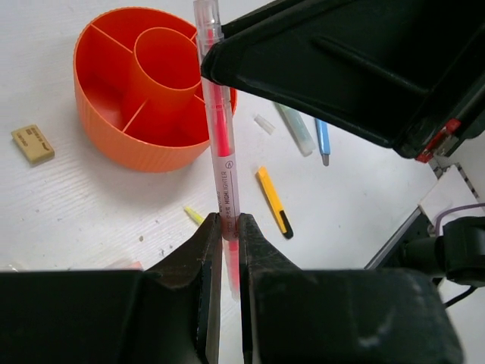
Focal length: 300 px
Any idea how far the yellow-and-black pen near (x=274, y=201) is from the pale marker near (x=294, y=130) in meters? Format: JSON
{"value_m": 0.125}
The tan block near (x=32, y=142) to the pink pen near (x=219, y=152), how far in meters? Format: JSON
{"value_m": 0.248}
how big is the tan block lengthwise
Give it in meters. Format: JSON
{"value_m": 0.036}
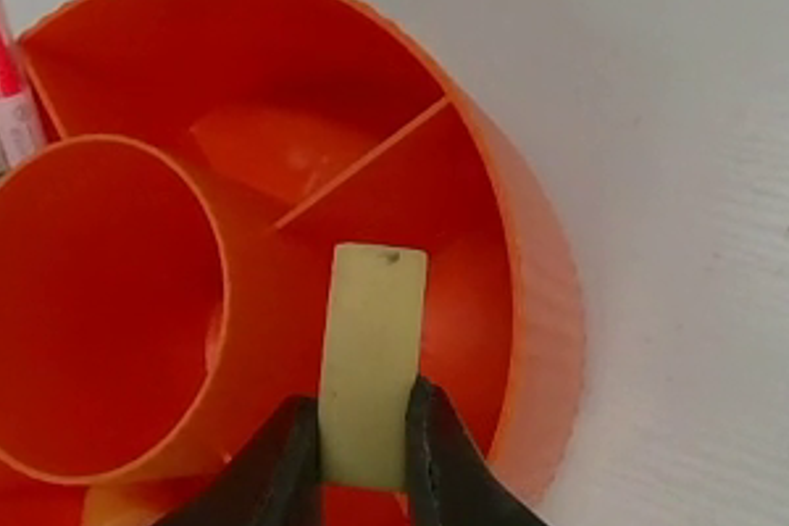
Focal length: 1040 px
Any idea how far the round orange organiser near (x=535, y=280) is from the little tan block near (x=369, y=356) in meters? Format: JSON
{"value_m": 0.060}
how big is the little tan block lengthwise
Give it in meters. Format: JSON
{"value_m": 0.032}
